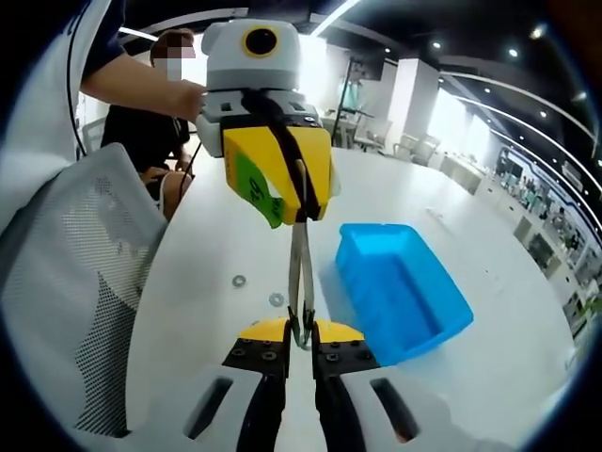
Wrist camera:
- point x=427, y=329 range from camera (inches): 7
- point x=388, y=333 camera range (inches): 6
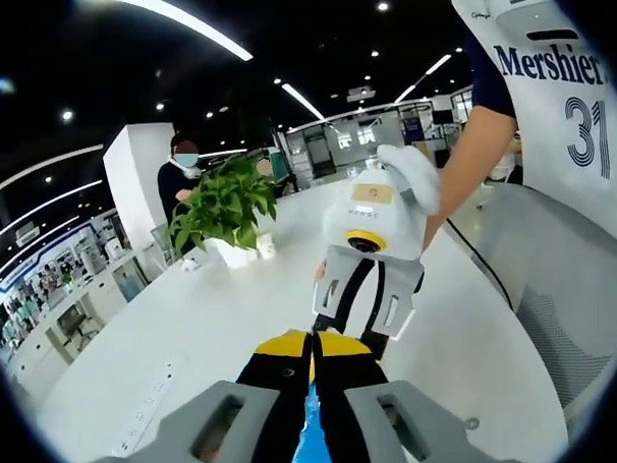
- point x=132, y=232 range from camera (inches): 97
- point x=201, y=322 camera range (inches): 17
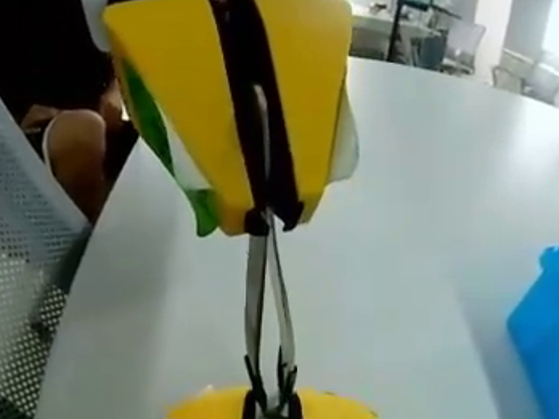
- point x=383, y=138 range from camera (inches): 13
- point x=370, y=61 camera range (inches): 25
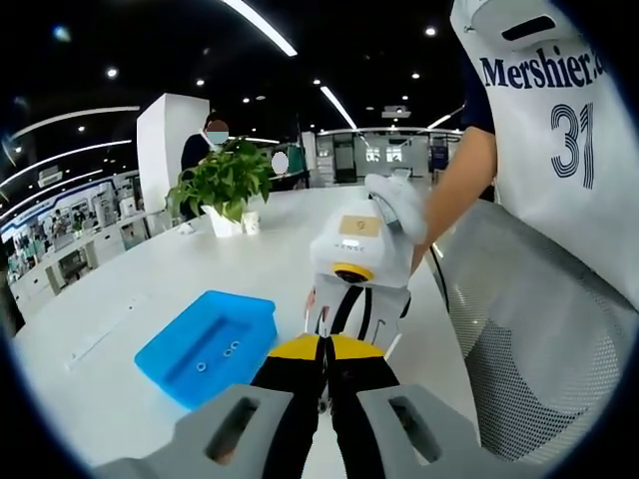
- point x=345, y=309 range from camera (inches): 7
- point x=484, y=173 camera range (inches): 8
